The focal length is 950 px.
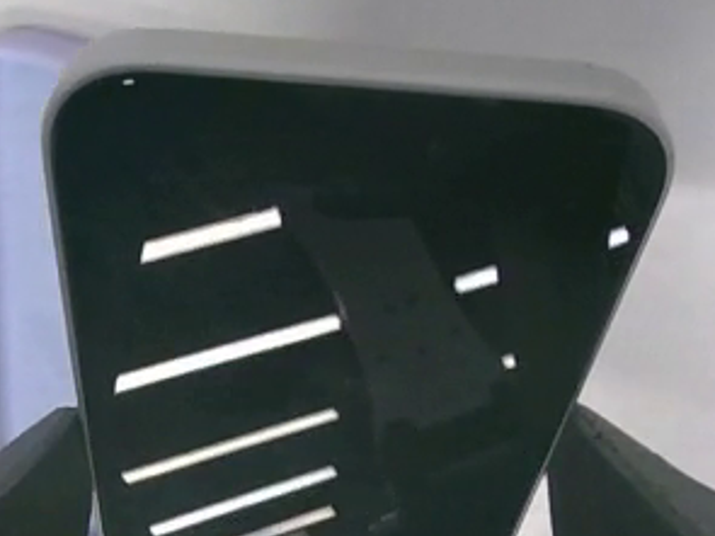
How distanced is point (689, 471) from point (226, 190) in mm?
148

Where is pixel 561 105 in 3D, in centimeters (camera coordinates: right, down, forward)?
(2.2, -1.8, 10.6)

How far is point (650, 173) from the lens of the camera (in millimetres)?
113

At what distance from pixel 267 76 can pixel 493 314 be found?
0.047m

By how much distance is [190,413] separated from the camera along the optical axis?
13.7cm

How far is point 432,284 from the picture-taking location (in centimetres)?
12.4

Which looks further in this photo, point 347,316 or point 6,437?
point 6,437

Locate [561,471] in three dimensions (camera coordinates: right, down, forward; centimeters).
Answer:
(3.0, 3.0, 13.9)

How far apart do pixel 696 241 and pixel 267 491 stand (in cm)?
9.8

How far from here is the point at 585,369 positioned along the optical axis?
0.137m

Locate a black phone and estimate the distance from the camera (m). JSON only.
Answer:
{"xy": [355, 350], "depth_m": 0.132}

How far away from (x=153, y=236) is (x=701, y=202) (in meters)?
0.116

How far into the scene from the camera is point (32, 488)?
0.364 ft

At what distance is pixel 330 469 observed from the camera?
0.490ft

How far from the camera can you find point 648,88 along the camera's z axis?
0.177m

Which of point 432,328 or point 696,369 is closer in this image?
point 432,328

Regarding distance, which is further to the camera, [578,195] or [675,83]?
[675,83]

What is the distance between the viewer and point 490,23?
179 millimetres
